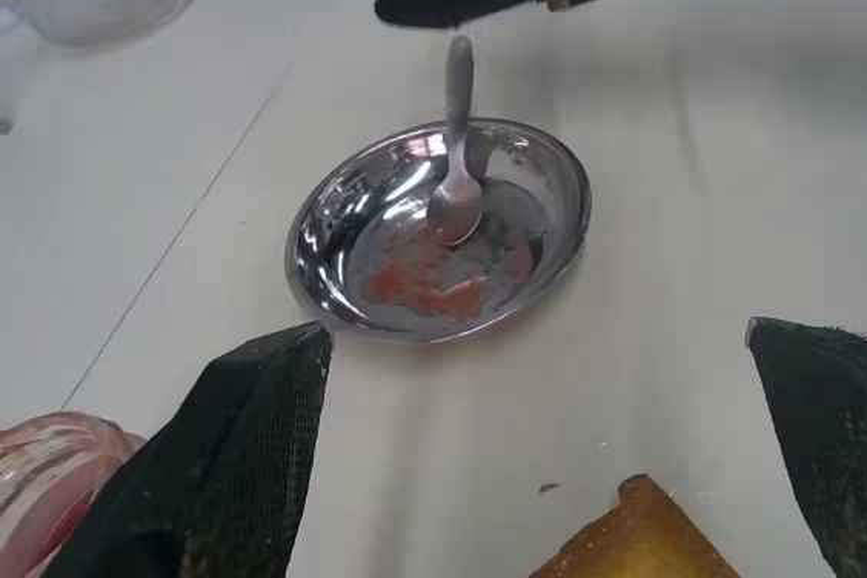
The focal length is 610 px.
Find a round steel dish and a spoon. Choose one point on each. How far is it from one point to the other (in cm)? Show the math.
Round steel dish: pixel (366, 271), depth ≈ 28.7 cm
Spoon: pixel (455, 202), depth ≈ 30.1 cm
Gap across the image ≈ 5.4 cm
Depth gap = 30.1 - 28.7 = 1.4 cm
Straight-line distance = √(gap across the image² + depth gap²) = √(5.4² + 1.4²) = 5.6 cm
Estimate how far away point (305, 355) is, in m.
0.09
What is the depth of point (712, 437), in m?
0.21
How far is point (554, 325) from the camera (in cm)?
24.9
